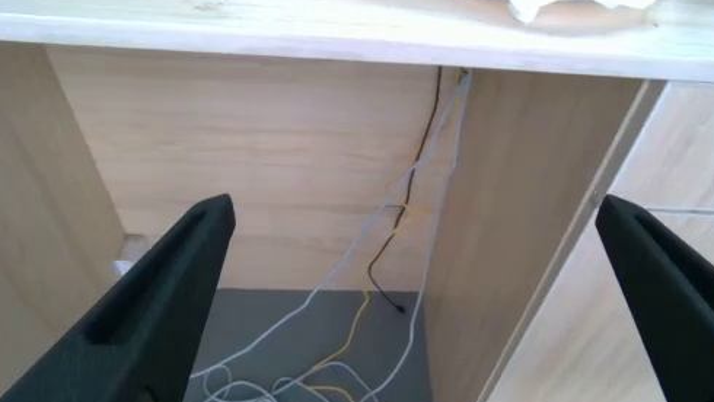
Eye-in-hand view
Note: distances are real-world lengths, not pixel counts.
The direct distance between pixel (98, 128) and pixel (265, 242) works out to 17.0in.
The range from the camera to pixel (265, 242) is 47.0in.
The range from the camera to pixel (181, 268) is 4.0in.
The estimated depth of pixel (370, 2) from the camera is 14.8in.
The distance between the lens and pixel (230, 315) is 50.1in.
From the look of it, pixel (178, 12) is 13.3in from the camera.
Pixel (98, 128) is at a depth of 38.4in.
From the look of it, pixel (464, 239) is 34.8in from the camera.
